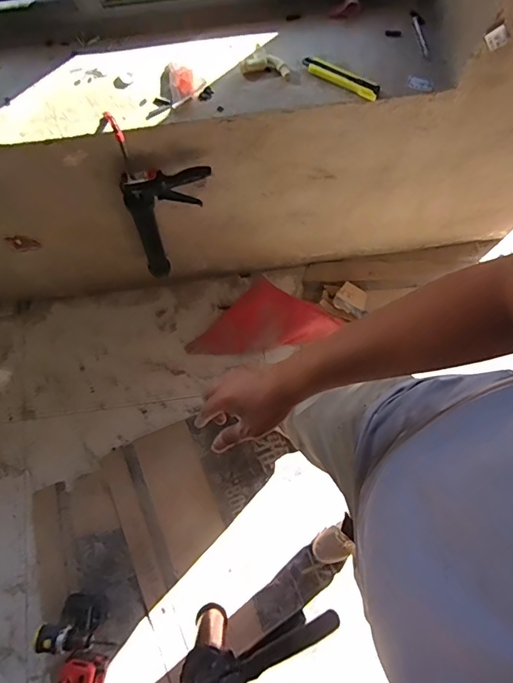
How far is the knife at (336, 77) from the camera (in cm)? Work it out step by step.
Edge pixels: (302, 60), (379, 95)
Actual size across the line of sight: about 15.9 cm
Size in the image = sqrt((379 - 302)^2 + (95 - 60)^2) = 85 px
Focal length: about 450 px
Distance = focal length * actual size / size in the image = 450 * 15.9 / 85 = 84.2 cm
